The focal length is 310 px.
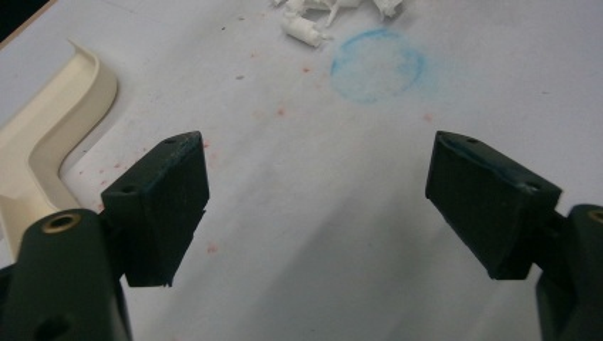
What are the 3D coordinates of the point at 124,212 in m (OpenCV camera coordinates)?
(-0.041, 0.010, 0.071)

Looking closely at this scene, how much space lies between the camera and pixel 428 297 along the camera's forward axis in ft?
0.337

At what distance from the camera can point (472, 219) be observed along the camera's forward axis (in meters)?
0.080

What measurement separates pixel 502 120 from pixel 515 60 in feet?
0.105

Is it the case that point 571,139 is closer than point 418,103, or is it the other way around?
point 571,139

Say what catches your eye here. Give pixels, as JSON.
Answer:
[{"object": "blue chalk ring", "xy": [377, 66]}]

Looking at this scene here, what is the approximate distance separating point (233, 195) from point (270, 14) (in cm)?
12.9

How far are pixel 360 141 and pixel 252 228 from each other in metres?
0.062

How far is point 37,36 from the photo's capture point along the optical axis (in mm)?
316

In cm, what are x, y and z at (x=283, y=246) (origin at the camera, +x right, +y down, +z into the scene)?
(-0.7, 3.1, 12.7)

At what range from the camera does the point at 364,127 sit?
0.141m

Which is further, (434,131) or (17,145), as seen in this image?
(17,145)

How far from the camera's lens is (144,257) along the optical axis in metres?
0.076

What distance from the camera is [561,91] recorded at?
12.1cm

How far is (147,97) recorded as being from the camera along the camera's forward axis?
0.205 metres

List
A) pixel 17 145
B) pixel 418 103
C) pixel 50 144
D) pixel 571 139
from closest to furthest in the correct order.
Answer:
pixel 571 139, pixel 418 103, pixel 50 144, pixel 17 145

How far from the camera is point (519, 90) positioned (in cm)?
12.6
